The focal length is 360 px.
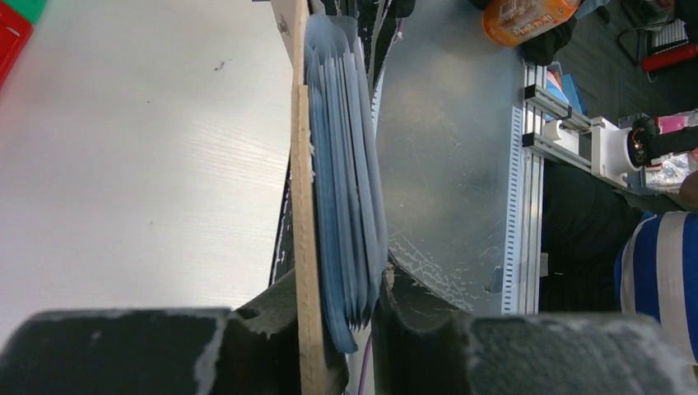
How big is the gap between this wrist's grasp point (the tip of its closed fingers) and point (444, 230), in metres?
0.494

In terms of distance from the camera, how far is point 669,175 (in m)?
2.692

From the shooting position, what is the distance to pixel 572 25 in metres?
0.794

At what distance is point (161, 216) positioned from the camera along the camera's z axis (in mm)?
389

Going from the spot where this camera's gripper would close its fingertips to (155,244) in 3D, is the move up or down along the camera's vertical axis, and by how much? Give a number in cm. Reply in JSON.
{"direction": "down", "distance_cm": 3.2}

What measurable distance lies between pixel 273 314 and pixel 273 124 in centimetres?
42.3

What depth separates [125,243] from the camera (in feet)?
1.212

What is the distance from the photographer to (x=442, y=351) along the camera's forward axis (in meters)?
0.035

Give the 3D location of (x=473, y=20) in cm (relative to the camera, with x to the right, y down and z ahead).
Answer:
(23.9, -35.7, 70.9)

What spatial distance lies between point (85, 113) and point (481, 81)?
2.120 ft

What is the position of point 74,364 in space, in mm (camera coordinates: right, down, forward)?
(-25, 15, 31)

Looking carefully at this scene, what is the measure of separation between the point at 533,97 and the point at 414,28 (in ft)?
1.084

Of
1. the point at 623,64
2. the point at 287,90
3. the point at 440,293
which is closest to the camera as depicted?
the point at 287,90

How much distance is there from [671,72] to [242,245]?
4.743 m

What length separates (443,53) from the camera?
0.653 metres

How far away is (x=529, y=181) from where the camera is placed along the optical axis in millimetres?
764

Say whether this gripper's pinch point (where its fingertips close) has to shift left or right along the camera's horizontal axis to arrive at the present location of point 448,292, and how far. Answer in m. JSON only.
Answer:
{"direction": "right", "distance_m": 0.162}

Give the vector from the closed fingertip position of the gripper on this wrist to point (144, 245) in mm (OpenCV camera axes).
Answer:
(-223, 32, 229)

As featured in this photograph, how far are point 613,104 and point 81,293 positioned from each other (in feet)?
11.860

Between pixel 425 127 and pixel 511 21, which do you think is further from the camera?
pixel 511 21

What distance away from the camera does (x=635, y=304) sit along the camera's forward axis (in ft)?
2.663

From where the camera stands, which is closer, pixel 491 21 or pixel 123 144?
pixel 123 144

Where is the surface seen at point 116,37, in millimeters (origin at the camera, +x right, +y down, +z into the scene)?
(-256, -174, 379)

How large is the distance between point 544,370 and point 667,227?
1092 millimetres

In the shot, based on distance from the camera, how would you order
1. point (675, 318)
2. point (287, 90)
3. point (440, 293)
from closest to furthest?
point (287, 90), point (440, 293), point (675, 318)

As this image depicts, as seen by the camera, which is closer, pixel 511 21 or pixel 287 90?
pixel 287 90

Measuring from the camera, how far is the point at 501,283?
686mm
